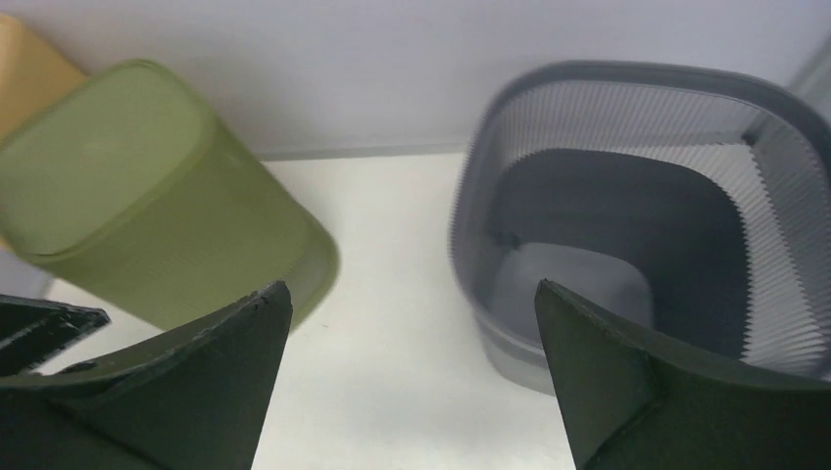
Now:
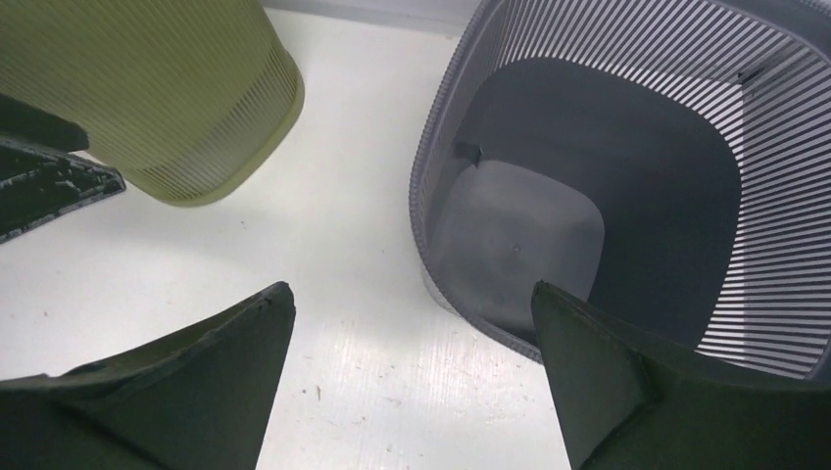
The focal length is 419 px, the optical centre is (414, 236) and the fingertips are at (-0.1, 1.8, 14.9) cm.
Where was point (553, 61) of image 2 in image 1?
[559, 151]
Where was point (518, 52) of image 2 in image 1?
[528, 149]
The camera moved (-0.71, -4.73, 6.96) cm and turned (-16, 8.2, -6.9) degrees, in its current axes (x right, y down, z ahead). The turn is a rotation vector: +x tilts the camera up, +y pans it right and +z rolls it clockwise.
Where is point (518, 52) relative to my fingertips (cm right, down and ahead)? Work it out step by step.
Same point in image 1: (528, 149)
Lens distortion: small
Corrected for the turn = (528, 149) rotated by (16, -8.2, 6.9) degrees = (491, 33)
Parallax in x = 491 - 518 = -27 px
Pixels from centre = 491 - 414 = 77 px
Depth = (focal length * move right - pixels from centre * move ahead) / parallax = (419 * (-0.71) - 77 * 6.96) / (-27) = (-297.49 - 535.92) / (-27) = -833.41 / (-27) = 30.9 cm
Right of the camera = (x - centre x) * depth / focal length = (518 - 414) * 30.9 / 419 = 7.7 cm
Down from the camera = (y - centre y) * depth / focal length = (52 - 236) * 30.9 / 419 = -13.6 cm
From the fingertips = (right, down, depth) - fingertips = (7.7, -13.6, 30.9) - (-0.1, 1.8, 14.9) = (7.8, -15.4, 16.0) cm
Between the fingers? no
